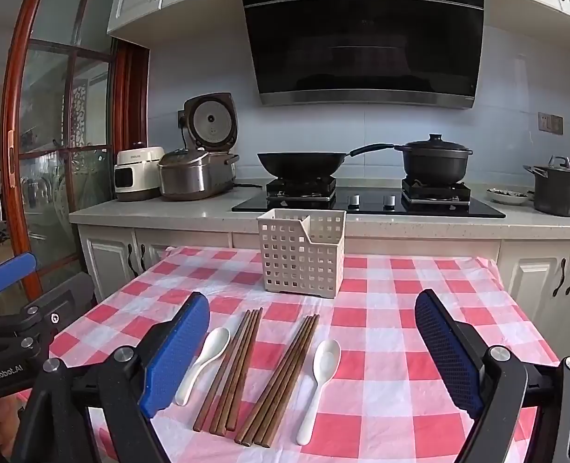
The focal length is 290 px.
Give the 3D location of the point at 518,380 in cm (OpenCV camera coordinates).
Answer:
(6.3, 4.3, 5.2)

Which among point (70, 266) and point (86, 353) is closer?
point (86, 353)

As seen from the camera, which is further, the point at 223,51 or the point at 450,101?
the point at 223,51

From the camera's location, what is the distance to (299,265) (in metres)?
0.508

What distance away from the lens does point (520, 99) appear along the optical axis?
2.921 ft

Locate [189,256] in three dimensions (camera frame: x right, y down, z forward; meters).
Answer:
(-0.259, 0.067, 0.746)

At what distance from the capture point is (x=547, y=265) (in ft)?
1.882

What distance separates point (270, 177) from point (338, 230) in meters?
0.827

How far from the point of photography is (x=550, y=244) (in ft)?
1.817

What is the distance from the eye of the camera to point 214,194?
3.581ft

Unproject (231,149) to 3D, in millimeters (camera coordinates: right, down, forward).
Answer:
(-257, -386, 1318)

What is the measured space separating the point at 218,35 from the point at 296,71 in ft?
1.772

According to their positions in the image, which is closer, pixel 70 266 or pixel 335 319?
pixel 335 319

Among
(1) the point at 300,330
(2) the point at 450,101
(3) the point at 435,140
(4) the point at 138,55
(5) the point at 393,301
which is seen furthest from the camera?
(4) the point at 138,55

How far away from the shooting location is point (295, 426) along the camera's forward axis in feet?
0.825

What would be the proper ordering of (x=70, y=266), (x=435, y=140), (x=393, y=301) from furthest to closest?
(x=70, y=266)
(x=435, y=140)
(x=393, y=301)

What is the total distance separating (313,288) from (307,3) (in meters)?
0.950

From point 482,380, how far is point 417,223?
625 mm

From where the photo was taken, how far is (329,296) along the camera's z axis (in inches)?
20.04

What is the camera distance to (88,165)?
51.97 inches

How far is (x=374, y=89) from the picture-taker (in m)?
0.986

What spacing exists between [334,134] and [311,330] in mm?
969

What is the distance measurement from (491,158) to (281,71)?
0.996m
